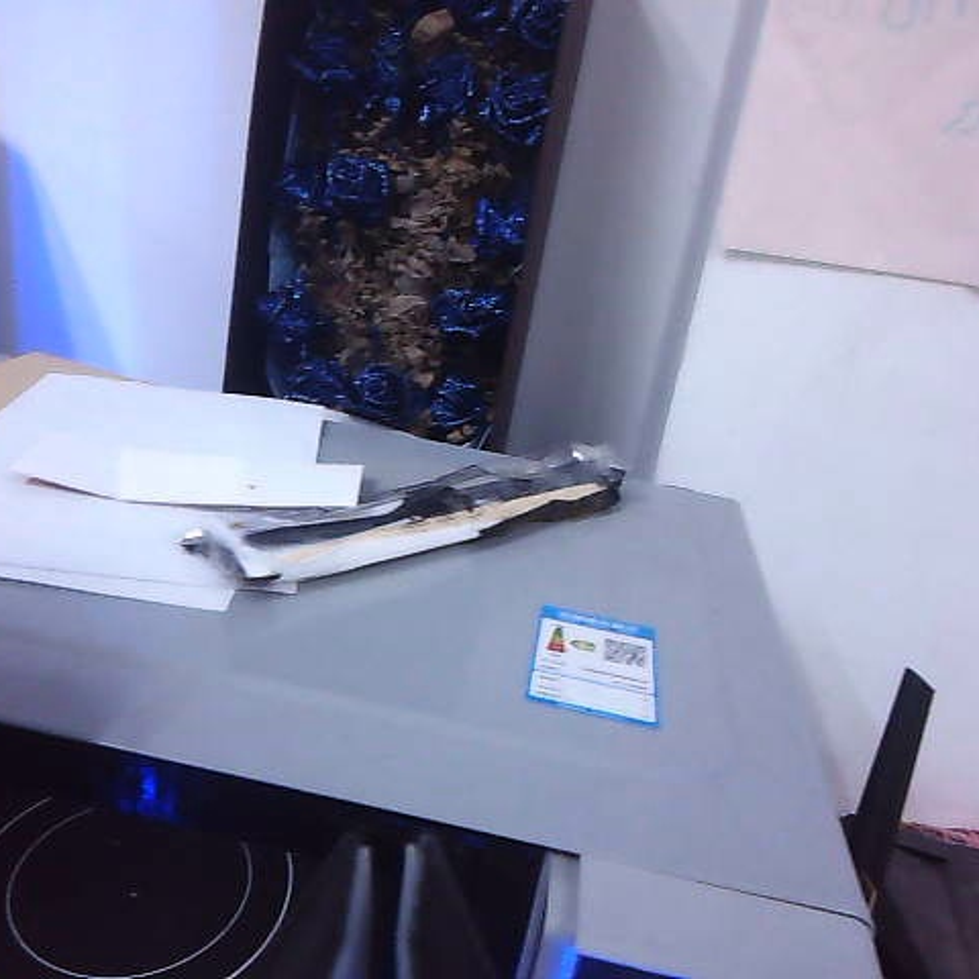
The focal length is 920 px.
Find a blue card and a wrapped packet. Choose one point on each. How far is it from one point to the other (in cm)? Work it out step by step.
Blue card: at (596, 661), depth ≈ 33.2 cm
Wrapped packet: at (404, 512), depth ≈ 39.9 cm
Gap in the image plane ≈ 9.0 cm
Depth gap = 39.9 - 33.2 = 6.7 cm
Straight-line distance = √(gap in the image plane² + depth gap²) = √(9.0² + 6.7²) = 11.2 cm
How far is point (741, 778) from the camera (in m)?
0.285
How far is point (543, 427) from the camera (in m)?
0.821
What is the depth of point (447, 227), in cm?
67.0
